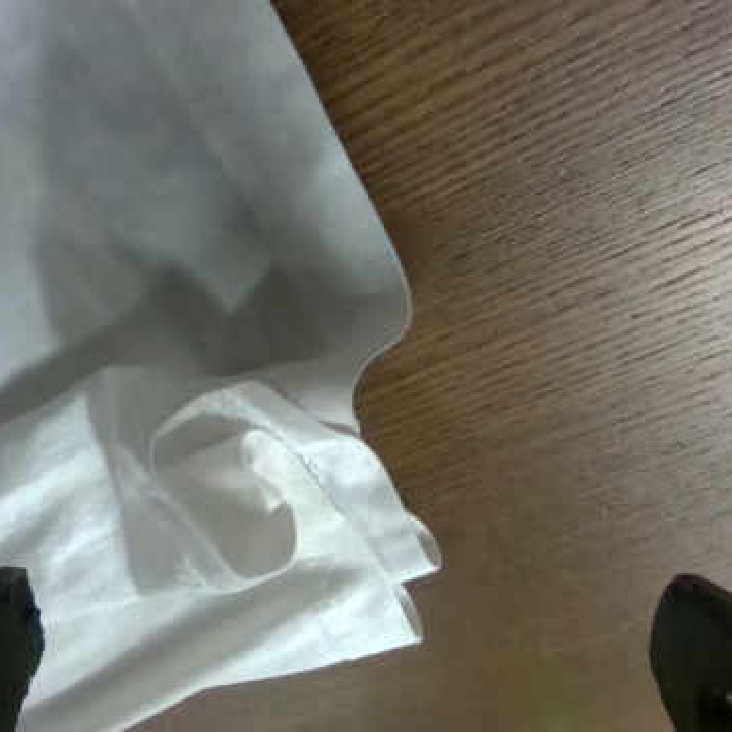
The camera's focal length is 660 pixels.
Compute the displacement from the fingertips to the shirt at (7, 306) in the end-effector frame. Left 6.6 cm, then up 2.8 cm, then forward 4.8 cm
